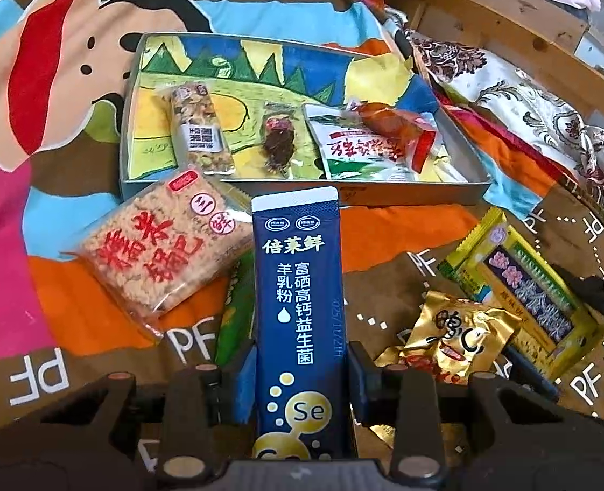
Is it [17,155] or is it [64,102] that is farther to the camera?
[64,102]

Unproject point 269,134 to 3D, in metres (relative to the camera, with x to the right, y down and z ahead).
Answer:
(-0.031, -0.105, 0.367)

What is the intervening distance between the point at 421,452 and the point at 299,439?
0.238 feet

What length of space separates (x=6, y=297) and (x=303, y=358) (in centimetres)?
16.7

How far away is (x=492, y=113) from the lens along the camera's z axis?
1.537 ft

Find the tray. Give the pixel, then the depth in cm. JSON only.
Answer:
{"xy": [407, 196], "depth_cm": 35.3}

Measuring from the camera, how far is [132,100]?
1.100ft

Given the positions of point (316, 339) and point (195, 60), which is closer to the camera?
point (316, 339)

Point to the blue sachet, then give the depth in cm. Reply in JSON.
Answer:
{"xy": [300, 306], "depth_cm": 13.5}

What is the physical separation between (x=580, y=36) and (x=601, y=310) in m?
0.593

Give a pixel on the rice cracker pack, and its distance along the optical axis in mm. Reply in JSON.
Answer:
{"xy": [162, 247], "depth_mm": 223}

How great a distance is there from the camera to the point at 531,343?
0.654 feet

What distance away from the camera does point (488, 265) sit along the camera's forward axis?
0.227 m

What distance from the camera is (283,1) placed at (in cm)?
51.7

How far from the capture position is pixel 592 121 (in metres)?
0.485

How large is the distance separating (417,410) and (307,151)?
33.0 cm

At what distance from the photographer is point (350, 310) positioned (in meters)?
0.260

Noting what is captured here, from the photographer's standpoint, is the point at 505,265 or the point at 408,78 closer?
the point at 505,265

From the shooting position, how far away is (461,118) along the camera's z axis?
472 millimetres

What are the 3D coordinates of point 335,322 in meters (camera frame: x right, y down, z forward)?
(0.012, 0.026, 0.134)

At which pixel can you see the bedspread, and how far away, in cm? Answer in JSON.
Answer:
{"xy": [4, 182], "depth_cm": 20.6}
